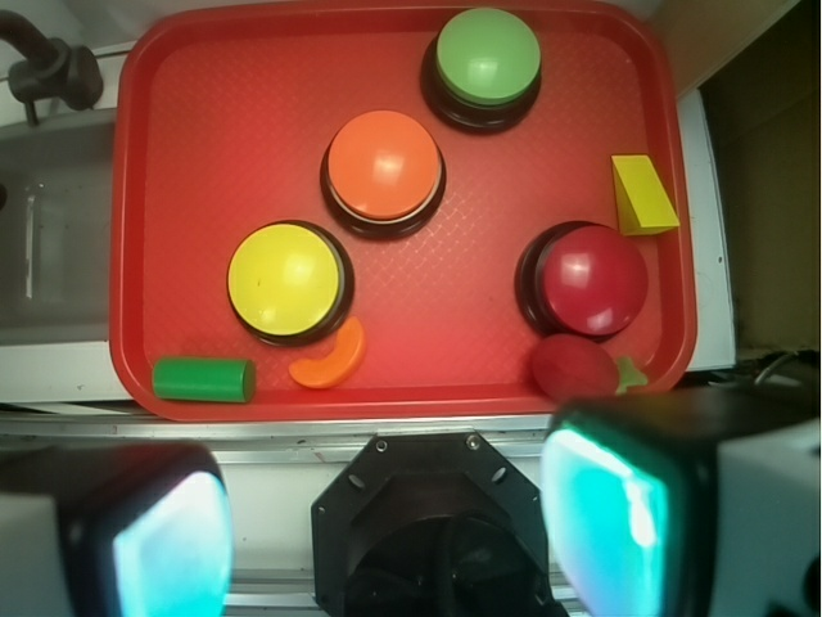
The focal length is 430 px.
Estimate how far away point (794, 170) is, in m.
0.262
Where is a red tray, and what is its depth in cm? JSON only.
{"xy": [540, 142], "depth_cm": 30.1}
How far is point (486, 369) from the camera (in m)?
0.288
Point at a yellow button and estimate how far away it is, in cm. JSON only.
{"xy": [285, 279], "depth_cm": 25.2}
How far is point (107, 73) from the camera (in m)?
0.304
